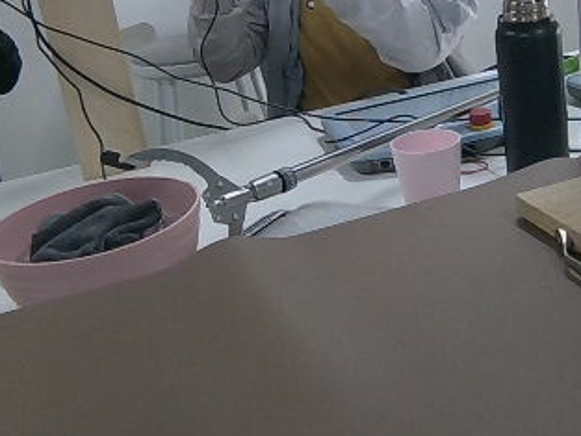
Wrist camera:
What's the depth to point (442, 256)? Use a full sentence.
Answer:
Looking through the camera, point (442, 256) is about 0.605 metres away.
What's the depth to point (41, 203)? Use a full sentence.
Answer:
Looking through the camera, point (41, 203) is about 0.883 metres away.
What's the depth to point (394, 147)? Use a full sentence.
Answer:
Looking through the camera, point (394, 147) is about 0.911 metres away.
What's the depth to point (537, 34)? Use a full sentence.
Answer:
Looking through the camera, point (537, 34) is about 0.870 metres away.
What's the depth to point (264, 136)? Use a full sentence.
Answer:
Looking through the camera, point (264, 136) is about 1.289 metres away.
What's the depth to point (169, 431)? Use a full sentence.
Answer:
Looking through the camera, point (169, 431) is about 0.475 metres away.
